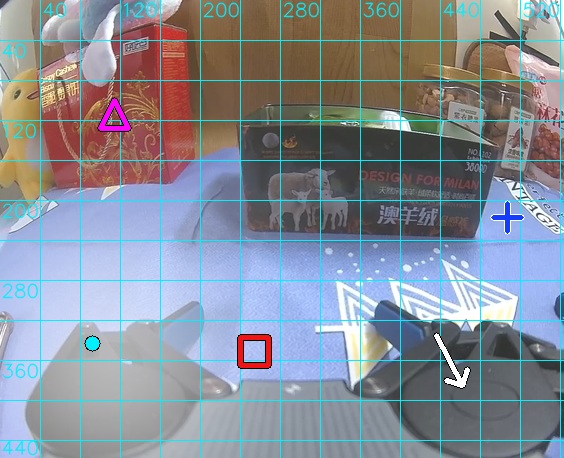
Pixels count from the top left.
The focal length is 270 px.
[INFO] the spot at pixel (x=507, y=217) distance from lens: 9 inches
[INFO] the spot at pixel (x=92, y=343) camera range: 3 inches
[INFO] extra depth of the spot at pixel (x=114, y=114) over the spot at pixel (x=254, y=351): 5 inches
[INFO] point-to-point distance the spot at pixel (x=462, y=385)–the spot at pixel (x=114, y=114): 14 inches
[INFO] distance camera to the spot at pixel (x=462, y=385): 2 inches
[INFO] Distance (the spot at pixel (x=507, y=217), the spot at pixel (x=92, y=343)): 14 inches
